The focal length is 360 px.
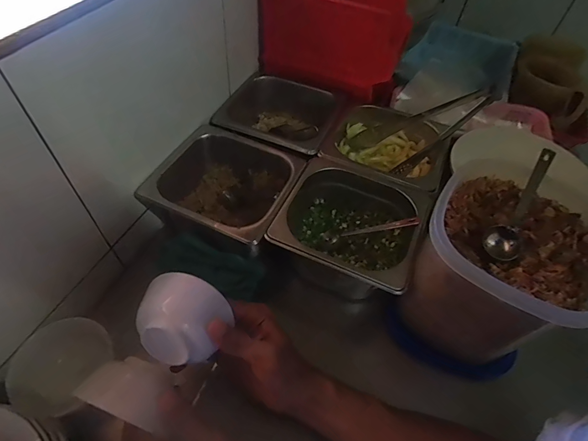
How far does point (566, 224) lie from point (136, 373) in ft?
1.449

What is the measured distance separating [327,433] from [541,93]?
0.735 m

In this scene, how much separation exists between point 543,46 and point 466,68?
0.145 m

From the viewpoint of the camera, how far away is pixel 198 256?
1.473 ft

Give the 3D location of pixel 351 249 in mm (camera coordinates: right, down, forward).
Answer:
(81, 40, 504)

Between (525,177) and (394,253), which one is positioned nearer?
(525,177)

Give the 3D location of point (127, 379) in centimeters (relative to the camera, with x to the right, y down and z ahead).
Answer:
(-14.1, 13.5, 30.6)

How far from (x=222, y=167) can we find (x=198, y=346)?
0.326m

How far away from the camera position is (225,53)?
1.753 feet

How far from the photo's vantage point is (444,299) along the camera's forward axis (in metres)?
0.426

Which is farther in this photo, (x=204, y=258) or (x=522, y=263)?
(x=204, y=258)

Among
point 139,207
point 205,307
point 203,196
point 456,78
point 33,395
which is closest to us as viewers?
point 205,307

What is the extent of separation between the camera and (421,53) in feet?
2.841

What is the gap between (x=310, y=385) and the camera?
0.342 meters

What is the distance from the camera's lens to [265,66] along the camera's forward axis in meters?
0.634

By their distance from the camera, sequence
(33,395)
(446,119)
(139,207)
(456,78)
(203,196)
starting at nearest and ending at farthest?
(33,395), (139,207), (203,196), (446,119), (456,78)

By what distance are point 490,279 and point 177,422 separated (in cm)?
28.6

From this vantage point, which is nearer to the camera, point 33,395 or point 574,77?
point 33,395

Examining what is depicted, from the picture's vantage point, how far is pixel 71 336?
1.330ft

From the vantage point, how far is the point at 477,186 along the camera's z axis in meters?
0.400

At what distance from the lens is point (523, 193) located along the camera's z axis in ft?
1.295

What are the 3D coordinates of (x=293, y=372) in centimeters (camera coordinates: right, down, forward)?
(-0.1, 14.2, 33.8)

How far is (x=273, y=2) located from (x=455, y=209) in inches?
15.98
